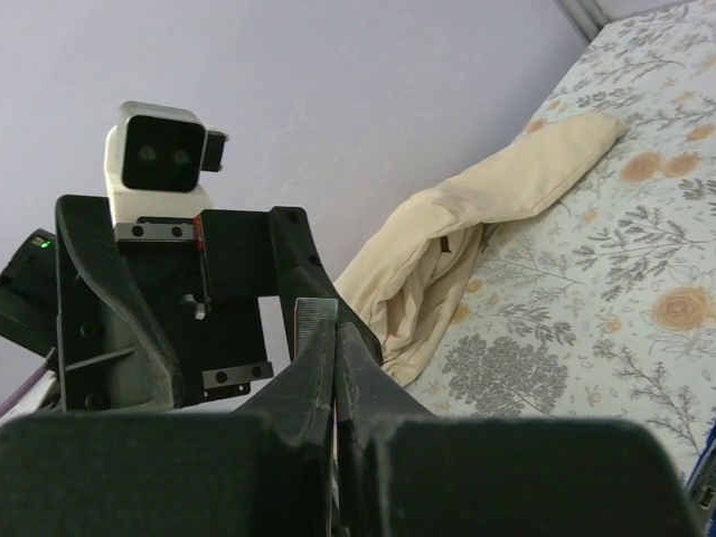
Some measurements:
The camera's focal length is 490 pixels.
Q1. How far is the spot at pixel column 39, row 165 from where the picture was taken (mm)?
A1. Estimated at 576 millimetres.

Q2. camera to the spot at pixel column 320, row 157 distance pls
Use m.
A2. 0.683 metres or so.

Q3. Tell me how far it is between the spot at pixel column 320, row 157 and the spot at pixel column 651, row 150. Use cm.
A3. My estimate is 39.8 centimetres.

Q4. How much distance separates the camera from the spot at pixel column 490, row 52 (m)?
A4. The camera is 0.725 metres from the spot at pixel column 490, row 52.

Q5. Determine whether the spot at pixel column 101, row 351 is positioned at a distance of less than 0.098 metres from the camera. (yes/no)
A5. no

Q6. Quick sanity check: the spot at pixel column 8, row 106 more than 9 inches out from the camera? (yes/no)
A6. yes

